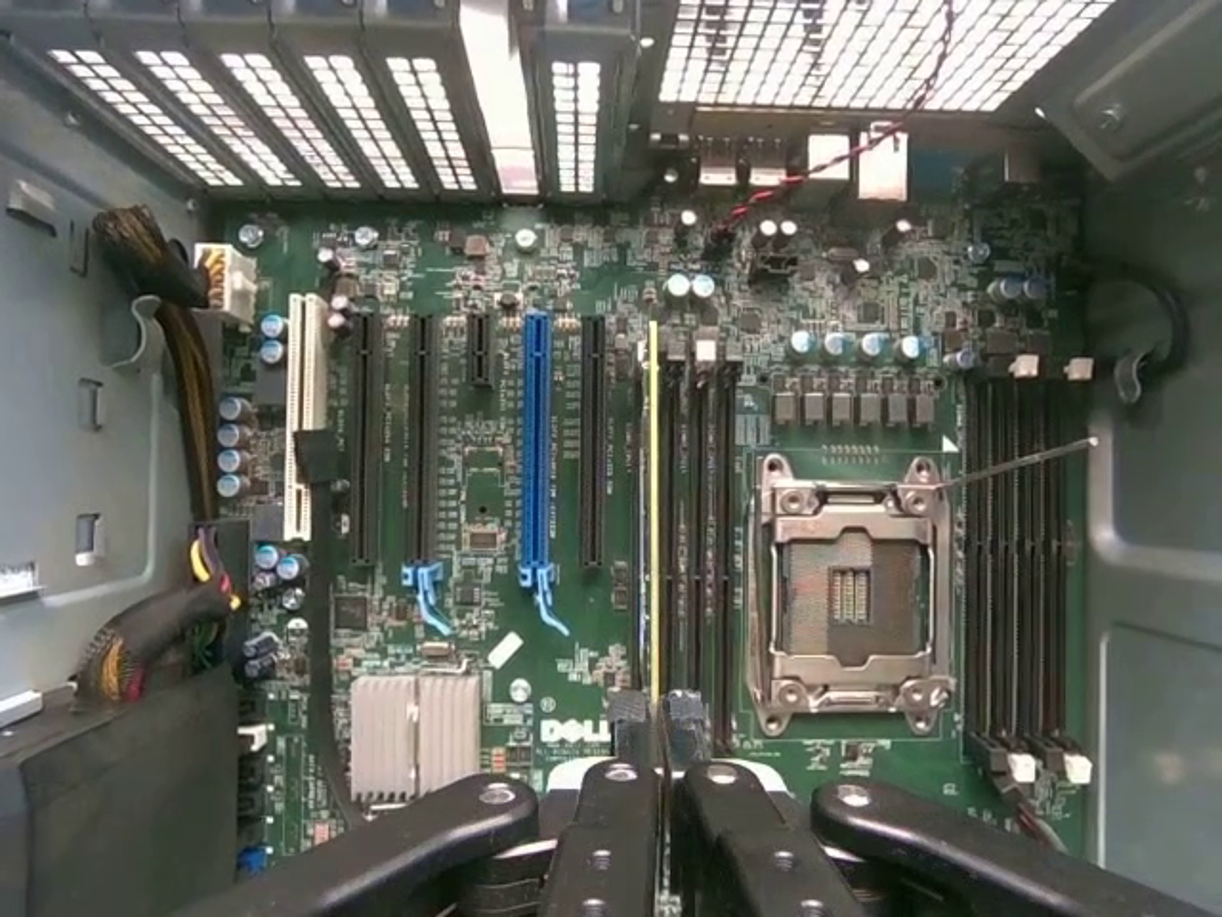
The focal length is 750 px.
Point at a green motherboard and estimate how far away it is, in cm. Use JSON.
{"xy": [837, 342], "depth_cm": 27.1}
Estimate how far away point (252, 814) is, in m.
0.265
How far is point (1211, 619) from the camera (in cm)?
23.0
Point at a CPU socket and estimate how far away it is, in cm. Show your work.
Location: (850, 635)
Endpoints: (850, 482), (850, 711)
Size in the image = 711 − 482 = 229 px
Real size ≈ 8.3 cm
Depth = focal length × real size ÷ size in the image = 750 × 8.3 ÷ 229 = 27.2 cm
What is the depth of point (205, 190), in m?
0.264
